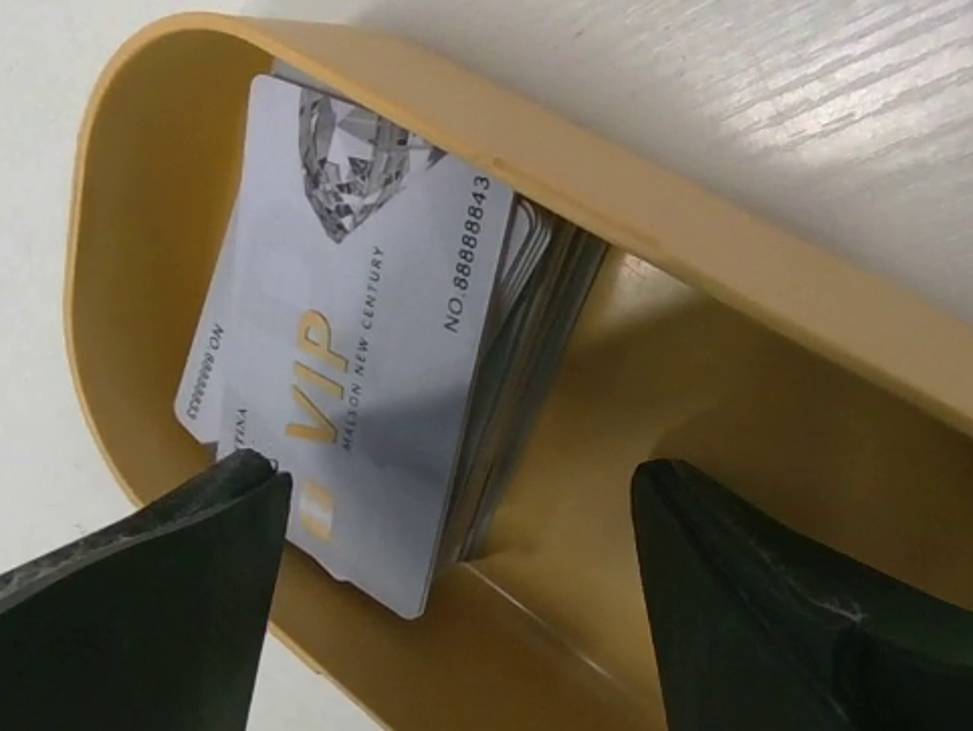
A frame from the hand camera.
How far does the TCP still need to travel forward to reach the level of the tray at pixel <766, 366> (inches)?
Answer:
0.3
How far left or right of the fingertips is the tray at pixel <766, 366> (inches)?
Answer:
right 2.0
